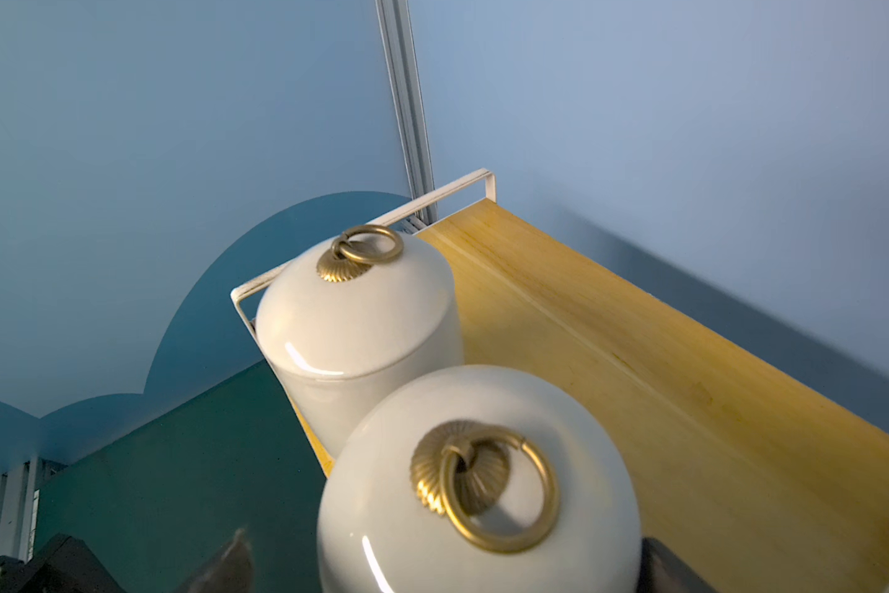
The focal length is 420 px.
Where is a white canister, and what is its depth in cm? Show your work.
Location: (481, 520)
Endpoints: (319, 560), (639, 523)
Apparent span = sqrt((639 - 319)^2 + (560 - 523)^2) = 322 px
Real span ≈ 7.0 cm
Distance from the camera = focal length * real span / apparent span = 420 * 7.0 / 322 = 9.1 cm
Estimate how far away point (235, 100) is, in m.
0.522
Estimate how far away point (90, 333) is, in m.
0.569
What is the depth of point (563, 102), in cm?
41.8
